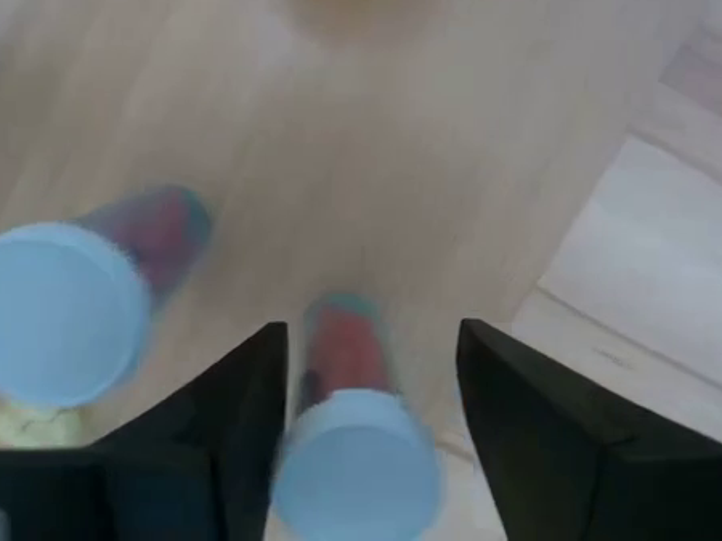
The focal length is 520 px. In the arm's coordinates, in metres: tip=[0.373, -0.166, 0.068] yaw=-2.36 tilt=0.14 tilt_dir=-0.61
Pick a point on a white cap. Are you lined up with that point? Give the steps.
White cap: pixel (50, 294)
Where the gripper would land: (374, 343)
Error right in the image ~ -0.047 m
Error up in the image ~ 0.022 m
Image right, in the arm's axes = (cos(yaw), sin(yaw)) = (cos(-2.36), sin(-2.36)) = (-0.710, -0.704)
Image up, in the arm's axes = (-sin(yaw), cos(yaw)) = (0.704, -0.710)
Move = error right * image right + error up * image up = -0.047 * (-0.710, -0.704) + 0.022 * (0.704, -0.710) = (0.049, 0.017) m
Target = tip + move = (0.373, -0.166) + (0.049, 0.017) = (0.422, -0.149) m
Length of the move = sqrt(0.049**2 + 0.017**2) = 0.052 m
Lined up (within 0.02 m)? 0.052 >= 0.02, so no
